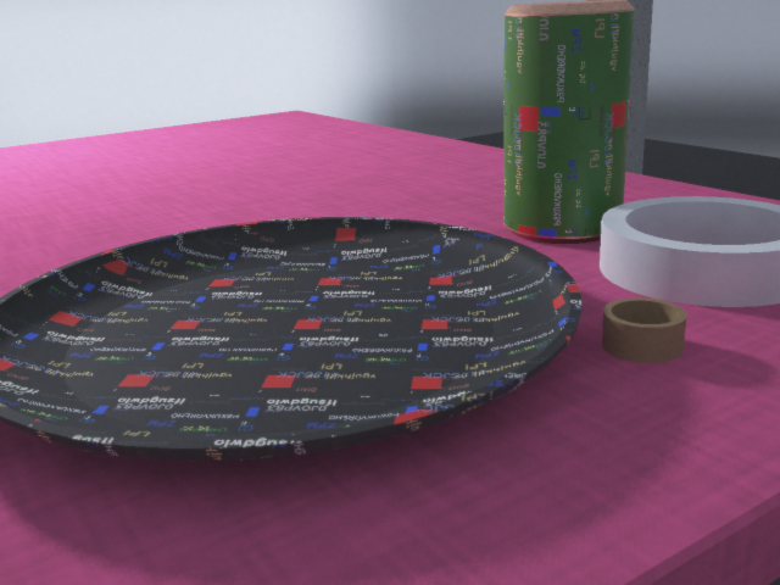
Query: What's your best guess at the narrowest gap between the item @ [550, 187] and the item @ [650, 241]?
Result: 1.4 cm.
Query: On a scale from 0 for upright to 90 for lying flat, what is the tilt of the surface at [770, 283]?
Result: 0 deg.
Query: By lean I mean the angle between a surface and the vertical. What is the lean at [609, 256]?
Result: 0 deg.
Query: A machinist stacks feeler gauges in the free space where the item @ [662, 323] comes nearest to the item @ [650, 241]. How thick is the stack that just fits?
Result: 3.7 cm.
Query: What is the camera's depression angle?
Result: 20 deg.
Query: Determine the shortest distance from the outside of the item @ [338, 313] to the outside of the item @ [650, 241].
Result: 3.6 cm.
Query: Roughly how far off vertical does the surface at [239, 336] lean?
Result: 90 deg.
